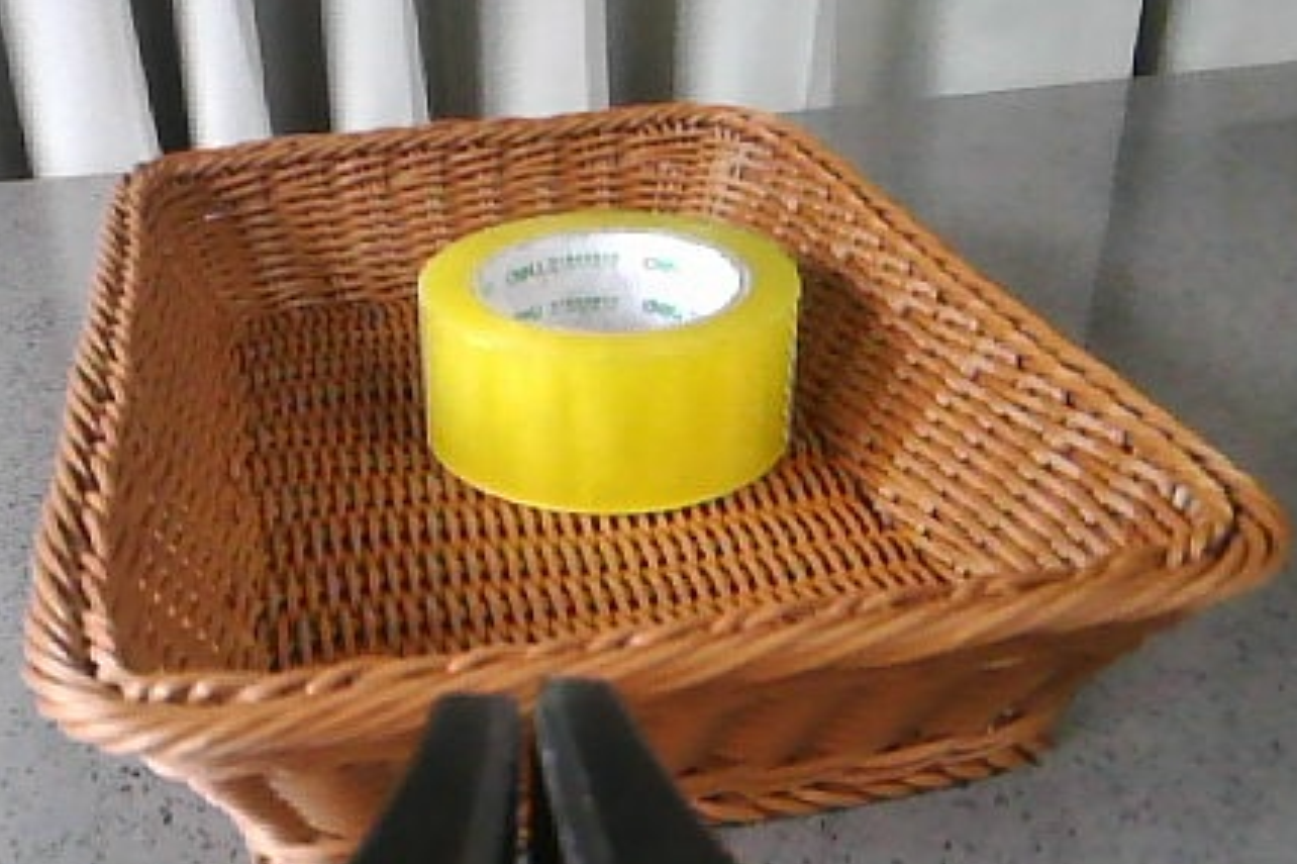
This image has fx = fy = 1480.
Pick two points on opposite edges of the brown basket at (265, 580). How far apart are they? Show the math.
Actual size ~ 24.2 cm
Opposite edges: (37, 547), (1135, 391)
Size in pixels = sqrt((1135 - 37)**2 + (547 - 391)**2) = 1109 px
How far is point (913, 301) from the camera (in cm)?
42.4
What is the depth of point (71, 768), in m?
0.34
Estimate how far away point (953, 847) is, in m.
0.30
